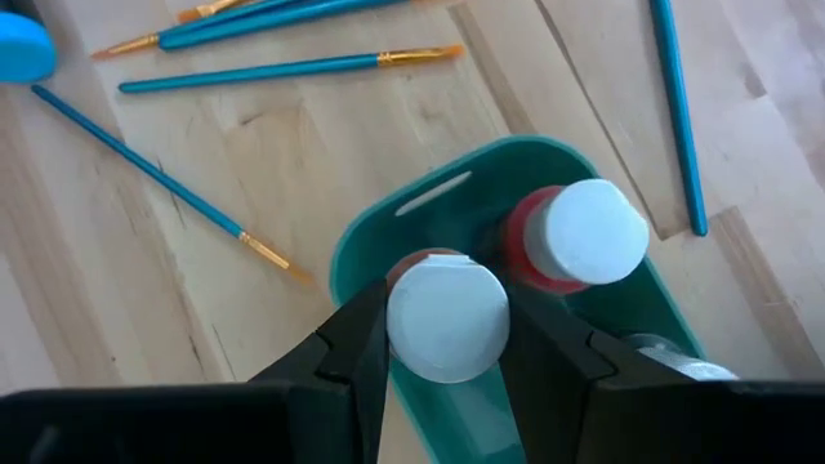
Reading the image from left to right, which do you come to first, the white cap near (449,320) or the pink tube?

The white cap

A horizontal line sweeps up the photo from the bottom edge. Which of the white cap near (449,320) or the pink tube does it touch first?

The white cap

In which direction, left or right, would the pink tube travel across the frame if it were taken away from the middle?

Right

After mirroring the image top-to-bottom, which would appear higher, the pink tube or the white cap near (449,320)?

The white cap

